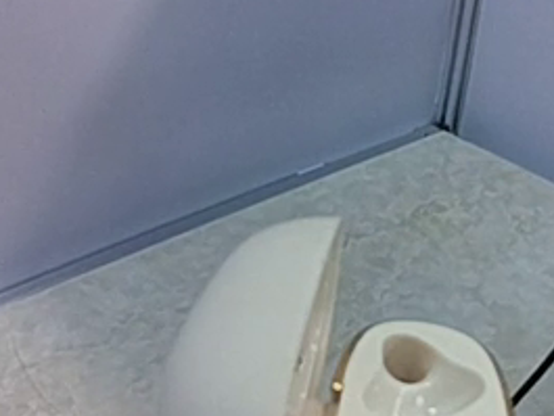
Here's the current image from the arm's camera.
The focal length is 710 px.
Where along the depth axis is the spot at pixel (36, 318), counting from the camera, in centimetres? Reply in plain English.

Relative to the camera, the spot at pixel (36, 318) sits at a depth of 63.5cm.

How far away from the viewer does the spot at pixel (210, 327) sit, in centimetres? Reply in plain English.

The z-distance from the camera to the spot at pixel (210, 327) is 8.0cm.

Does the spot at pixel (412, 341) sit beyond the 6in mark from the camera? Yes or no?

no

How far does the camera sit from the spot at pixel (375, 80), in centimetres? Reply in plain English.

The estimated depth of the spot at pixel (375, 80) from the camera is 93.2cm.

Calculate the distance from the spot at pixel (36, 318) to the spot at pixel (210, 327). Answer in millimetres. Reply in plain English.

The vector from the spot at pixel (36, 318) to the spot at pixel (210, 327) has a length of 602mm.

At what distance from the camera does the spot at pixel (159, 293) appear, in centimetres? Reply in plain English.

Measured from the camera, the spot at pixel (159, 293) is 67.3cm away.

